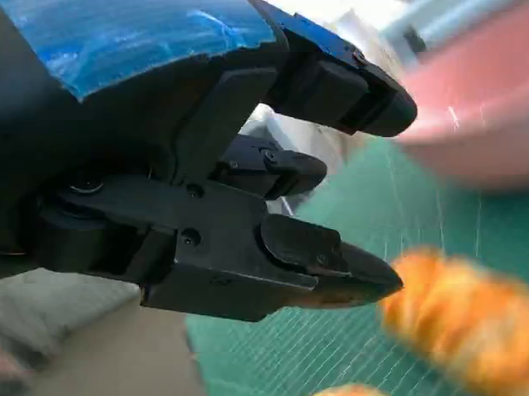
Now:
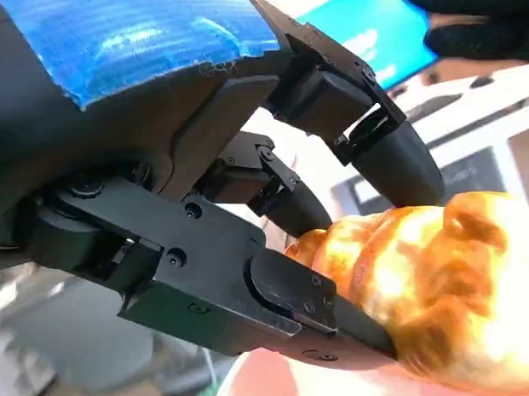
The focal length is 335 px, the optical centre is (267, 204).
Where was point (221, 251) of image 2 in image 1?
moved
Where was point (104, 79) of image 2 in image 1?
moved
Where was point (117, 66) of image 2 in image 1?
moved
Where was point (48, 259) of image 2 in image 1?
on the gripper
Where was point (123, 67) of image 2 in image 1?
moved
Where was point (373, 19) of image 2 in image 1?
out of view
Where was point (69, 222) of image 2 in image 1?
on the gripper
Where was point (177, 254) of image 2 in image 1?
on the gripper
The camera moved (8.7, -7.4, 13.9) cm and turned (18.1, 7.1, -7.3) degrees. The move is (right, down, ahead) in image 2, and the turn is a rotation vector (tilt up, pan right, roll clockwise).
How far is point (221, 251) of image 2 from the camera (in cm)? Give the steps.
Same point in image 1: it moved, so can't triangulate
Depth ≈ 7.3 cm
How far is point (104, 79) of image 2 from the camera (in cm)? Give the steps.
Same point in image 1: it moved, so can't triangulate
Depth ≈ 5.2 cm
